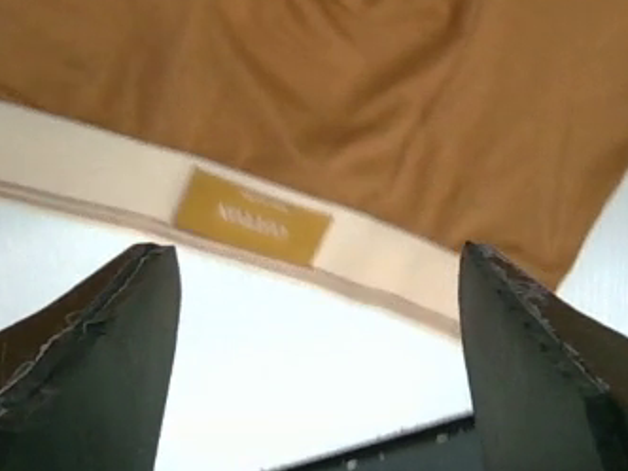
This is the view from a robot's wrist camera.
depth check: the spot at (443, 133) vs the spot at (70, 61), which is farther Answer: The spot at (443, 133) is the farther one.
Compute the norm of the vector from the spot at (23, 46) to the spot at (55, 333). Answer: About 19.4 centimeters.
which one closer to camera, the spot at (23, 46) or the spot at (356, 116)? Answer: It looks like the spot at (23, 46) is nearer.
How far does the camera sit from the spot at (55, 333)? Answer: 10.1 centimeters.
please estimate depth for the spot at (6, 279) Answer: Close to 30.1 centimeters.
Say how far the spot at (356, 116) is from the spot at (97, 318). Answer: Estimated: 21.5 centimeters.
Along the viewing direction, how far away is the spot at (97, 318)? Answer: Estimated at 10.6 centimeters.
